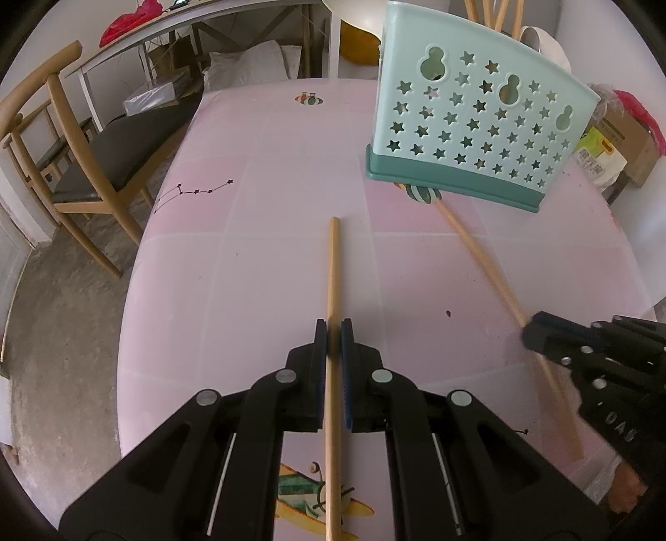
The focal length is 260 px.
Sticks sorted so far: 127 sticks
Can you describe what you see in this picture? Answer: A black gripper is over a table with a pink printed cover, with a pale green basket with star-shaped holes and another black gripper on the right, and wooden chairs in the background.
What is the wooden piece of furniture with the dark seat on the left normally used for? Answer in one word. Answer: Sitting
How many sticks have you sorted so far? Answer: 127 sticks
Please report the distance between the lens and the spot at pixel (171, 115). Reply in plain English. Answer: 442 millimeters.
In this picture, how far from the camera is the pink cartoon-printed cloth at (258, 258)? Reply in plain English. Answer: It's 159 millimeters away.
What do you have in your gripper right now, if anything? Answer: I'm holding a thin wooden stick between my jaws.
